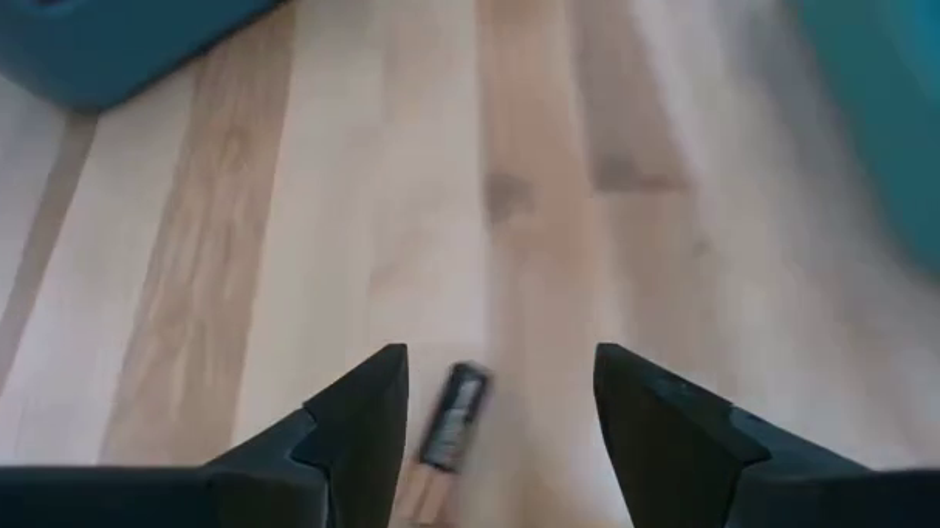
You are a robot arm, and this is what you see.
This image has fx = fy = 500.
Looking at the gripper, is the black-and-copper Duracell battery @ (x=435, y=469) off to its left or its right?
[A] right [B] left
B
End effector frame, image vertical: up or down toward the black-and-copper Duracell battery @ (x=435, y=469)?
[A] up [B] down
B
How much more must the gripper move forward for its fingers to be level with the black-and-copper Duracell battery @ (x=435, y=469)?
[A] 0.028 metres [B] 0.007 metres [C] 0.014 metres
A
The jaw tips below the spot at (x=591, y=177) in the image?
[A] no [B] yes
B
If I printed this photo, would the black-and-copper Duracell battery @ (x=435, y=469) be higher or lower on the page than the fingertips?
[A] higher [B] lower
B
